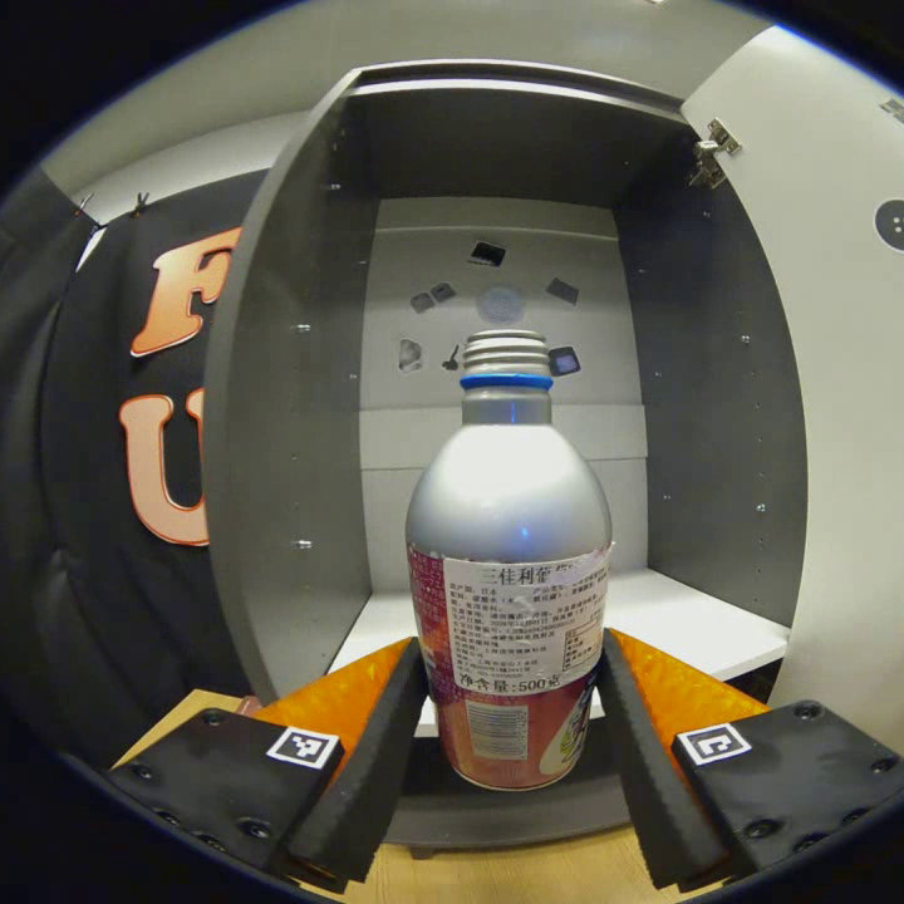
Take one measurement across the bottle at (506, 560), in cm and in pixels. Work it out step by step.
Physical size ≈ 5.6 cm
Endpoints: (409, 568), (610, 553)
Size in the image = √((610 − 409)² + (568 − 553)²) = 202 px
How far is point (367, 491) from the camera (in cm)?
45.8
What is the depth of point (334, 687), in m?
0.094
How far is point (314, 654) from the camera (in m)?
0.224
